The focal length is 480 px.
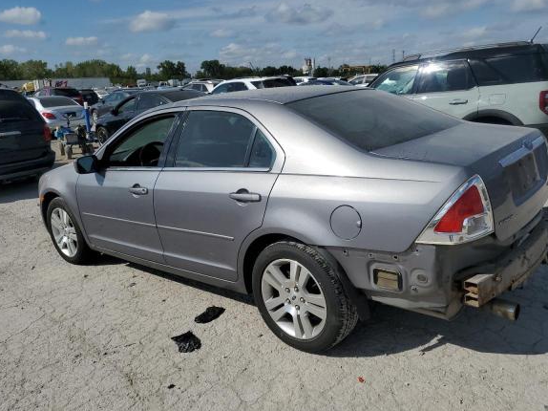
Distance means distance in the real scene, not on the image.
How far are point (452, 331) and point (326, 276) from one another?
1092 millimetres

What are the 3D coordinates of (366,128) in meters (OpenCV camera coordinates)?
(0.60, -0.50, 3.14)

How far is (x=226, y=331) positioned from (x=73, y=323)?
1.27 metres

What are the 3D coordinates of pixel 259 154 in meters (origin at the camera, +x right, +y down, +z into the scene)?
(-0.10, -0.34, 3.22)

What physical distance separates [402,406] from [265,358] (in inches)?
36.6

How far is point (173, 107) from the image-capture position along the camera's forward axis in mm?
3945

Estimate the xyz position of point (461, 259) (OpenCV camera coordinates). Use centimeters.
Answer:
(99, 28, 253)

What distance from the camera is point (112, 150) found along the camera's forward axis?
4435mm

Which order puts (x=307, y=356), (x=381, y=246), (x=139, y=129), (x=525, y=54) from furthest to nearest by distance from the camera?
(x=525, y=54), (x=139, y=129), (x=307, y=356), (x=381, y=246)

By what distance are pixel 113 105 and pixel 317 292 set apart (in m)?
18.1

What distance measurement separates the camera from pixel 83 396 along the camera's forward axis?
2924 millimetres

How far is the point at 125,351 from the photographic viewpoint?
3.37 m

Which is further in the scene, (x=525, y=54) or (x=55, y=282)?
(x=525, y=54)

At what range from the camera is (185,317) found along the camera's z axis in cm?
377

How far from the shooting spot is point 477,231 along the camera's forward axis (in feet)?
8.15

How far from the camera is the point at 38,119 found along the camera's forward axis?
9.19 meters

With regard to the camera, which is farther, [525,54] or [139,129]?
[525,54]

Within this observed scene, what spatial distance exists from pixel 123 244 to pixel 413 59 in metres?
6.15

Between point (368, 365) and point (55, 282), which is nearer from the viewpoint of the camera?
point (368, 365)

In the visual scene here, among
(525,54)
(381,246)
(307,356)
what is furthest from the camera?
(525,54)

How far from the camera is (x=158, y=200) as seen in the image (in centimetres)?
376

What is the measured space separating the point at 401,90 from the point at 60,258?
19.9 feet

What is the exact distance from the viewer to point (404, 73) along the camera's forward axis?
8.35m
